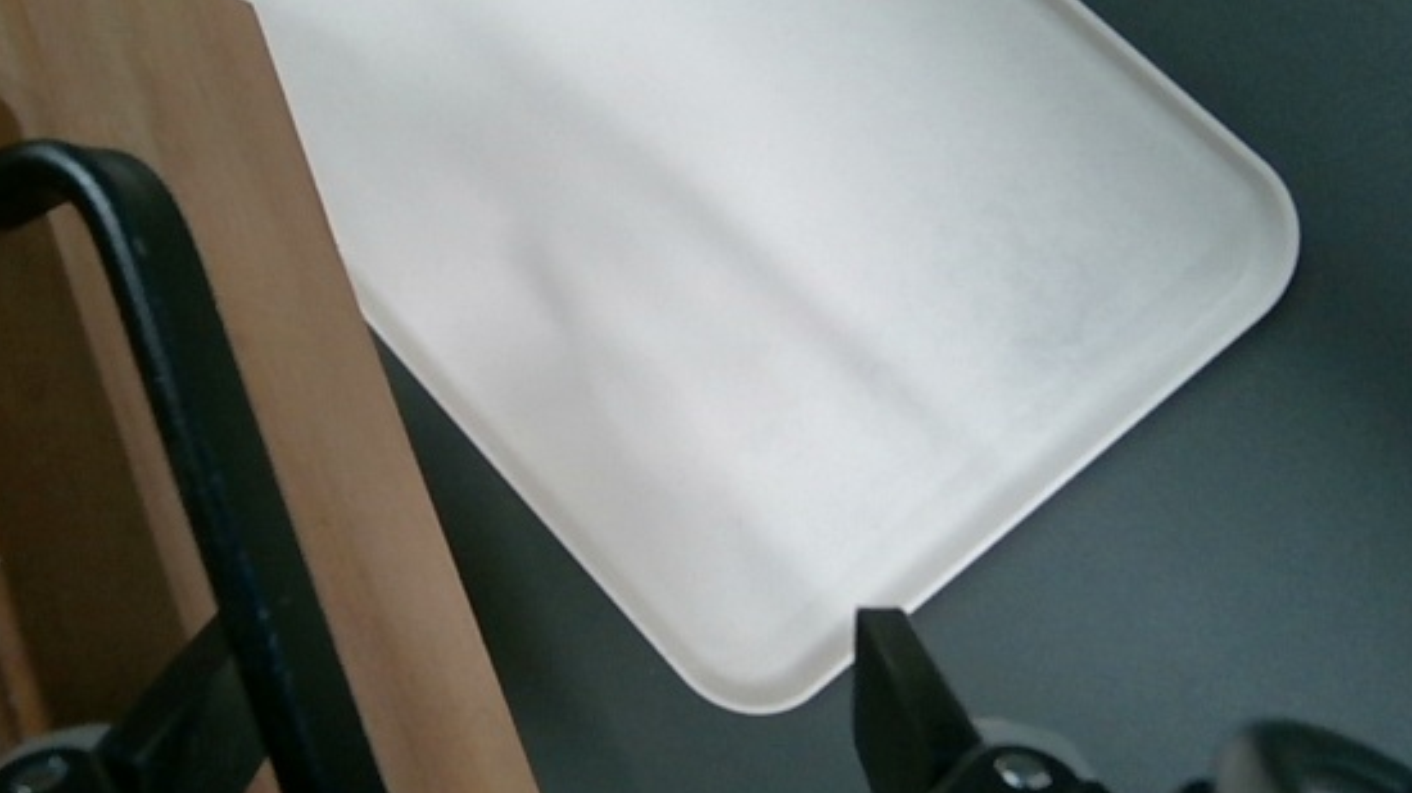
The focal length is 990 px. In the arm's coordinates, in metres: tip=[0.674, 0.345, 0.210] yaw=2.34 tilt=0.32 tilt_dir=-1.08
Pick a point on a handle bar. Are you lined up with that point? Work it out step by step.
Handle bar: at (206, 442)
Going straight down, the gripper lands at: (773, 401)
Offset right in the picture ≈ -0.027 m
Offset up in the picture ≈ 0.036 m (as if seen from straight overhead; perspective puts the point's pixel below the landing spot)
Picture right, in the arm's axes = (cos(yaw), sin(yaw)) = (cos(2.34), sin(2.34)) = (-0.696, 0.718)
Picture up, in the arm's axes = (-sin(yaw), cos(yaw)) = (-0.718, -0.696)
Move = offset right × picture right + offset up × picture up = -0.027 × (-0.696, 0.718) + 0.036 × (-0.718, -0.696) = (-0.007, -0.044) m
New position = tip + move = (0.674, 0.345) + (-0.007, -0.044) = (0.667, 0.301) m
Distance to move = √((-0.007)² + (-0.044)²) = 0.045 m
Lined up (within 0.02 m)? 0.045 ≥ 0.02, so no
